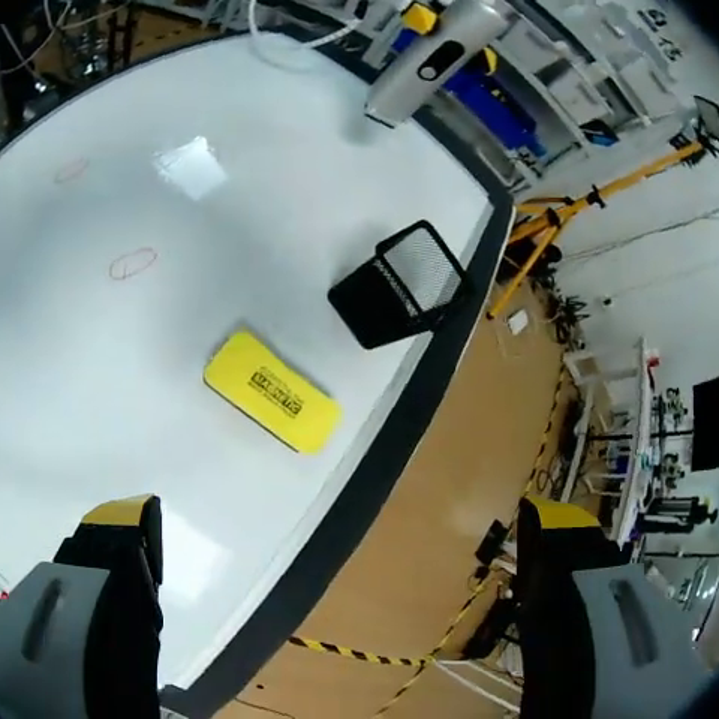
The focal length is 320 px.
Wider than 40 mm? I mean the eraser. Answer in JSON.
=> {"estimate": true}
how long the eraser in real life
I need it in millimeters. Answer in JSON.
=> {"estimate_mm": 113}
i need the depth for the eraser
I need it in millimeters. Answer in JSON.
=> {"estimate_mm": 239}
